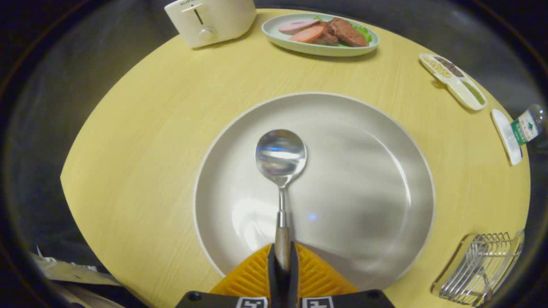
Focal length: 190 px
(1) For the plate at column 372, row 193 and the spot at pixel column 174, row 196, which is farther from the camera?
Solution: the spot at pixel column 174, row 196
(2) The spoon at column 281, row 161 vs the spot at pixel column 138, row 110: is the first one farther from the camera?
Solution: no
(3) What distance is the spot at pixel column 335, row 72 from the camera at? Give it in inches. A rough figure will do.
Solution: 9 inches
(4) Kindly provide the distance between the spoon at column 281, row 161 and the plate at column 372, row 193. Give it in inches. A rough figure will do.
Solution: 4 inches
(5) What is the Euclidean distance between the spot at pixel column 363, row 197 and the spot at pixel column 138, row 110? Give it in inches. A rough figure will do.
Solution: 14 inches
